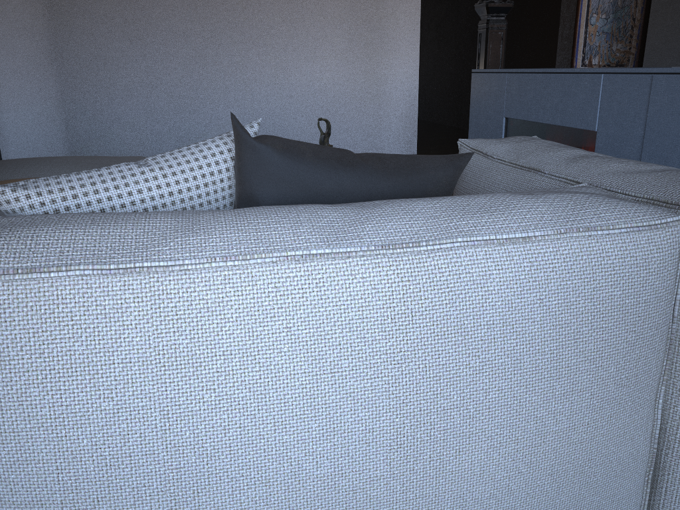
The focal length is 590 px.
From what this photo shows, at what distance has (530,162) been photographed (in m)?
1.41

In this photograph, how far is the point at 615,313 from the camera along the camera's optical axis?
0.84 metres

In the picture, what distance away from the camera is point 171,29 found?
531 cm

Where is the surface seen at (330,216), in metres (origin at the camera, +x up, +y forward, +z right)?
(0.06, 0.83, -0.01)

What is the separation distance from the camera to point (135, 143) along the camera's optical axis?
5.53 metres

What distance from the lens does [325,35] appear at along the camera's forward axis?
5.61 meters

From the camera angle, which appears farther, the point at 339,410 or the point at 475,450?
the point at 475,450

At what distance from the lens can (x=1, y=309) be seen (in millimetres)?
669

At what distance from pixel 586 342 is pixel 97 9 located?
5.47 m

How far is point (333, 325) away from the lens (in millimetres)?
748

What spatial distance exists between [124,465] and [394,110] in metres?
5.59

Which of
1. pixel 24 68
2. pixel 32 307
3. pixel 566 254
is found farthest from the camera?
pixel 24 68

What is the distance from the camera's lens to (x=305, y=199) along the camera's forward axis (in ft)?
3.30

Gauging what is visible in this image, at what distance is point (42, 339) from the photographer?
68cm

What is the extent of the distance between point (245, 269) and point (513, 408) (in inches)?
16.4

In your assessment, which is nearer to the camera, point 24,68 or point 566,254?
point 566,254

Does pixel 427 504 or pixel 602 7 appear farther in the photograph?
pixel 602 7

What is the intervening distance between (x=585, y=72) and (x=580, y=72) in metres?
0.03

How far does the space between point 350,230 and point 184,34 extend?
16.9ft

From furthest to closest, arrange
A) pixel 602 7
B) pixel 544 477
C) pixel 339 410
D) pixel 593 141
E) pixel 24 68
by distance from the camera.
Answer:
1. pixel 602 7
2. pixel 24 68
3. pixel 593 141
4. pixel 544 477
5. pixel 339 410

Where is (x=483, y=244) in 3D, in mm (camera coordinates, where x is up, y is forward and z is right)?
(20, 790, 193)

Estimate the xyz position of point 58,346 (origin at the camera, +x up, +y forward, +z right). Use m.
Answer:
(-0.10, 0.69, -0.33)

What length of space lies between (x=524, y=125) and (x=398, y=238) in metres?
2.76
